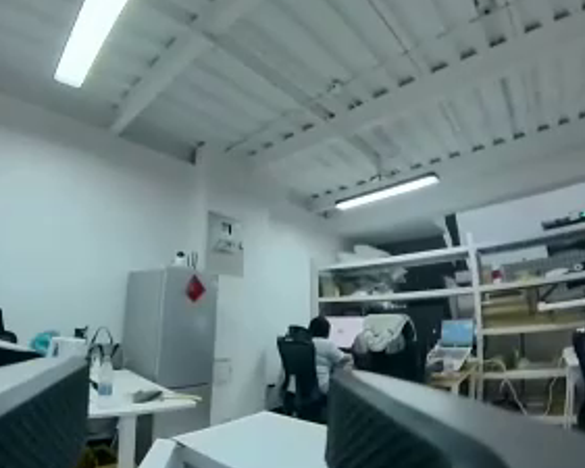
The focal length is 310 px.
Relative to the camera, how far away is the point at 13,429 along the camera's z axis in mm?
43

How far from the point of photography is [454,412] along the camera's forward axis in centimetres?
6.6

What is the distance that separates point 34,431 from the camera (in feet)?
0.159

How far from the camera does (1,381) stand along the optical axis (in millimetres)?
48

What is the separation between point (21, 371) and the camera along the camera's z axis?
55mm
